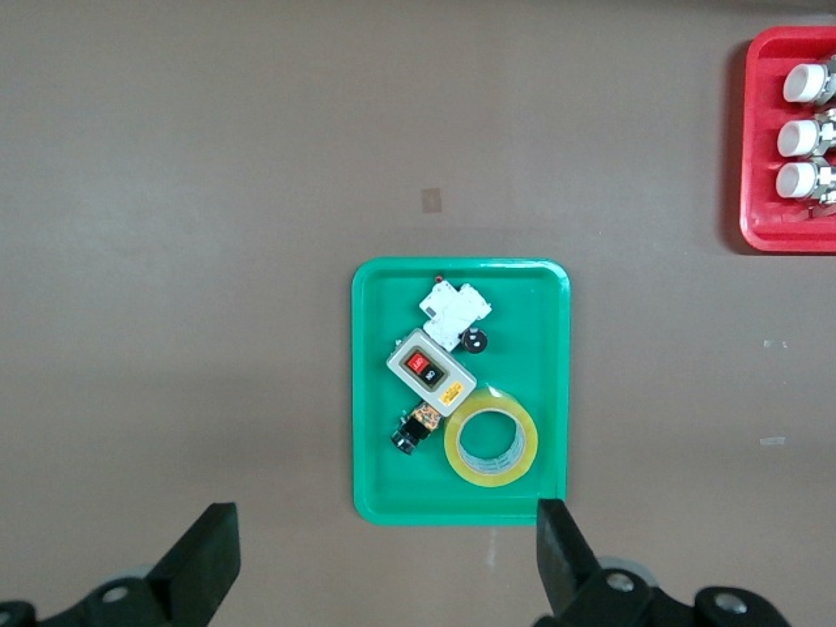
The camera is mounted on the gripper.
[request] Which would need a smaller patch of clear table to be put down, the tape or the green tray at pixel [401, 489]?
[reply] the tape
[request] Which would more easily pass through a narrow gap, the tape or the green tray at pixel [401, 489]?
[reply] the tape
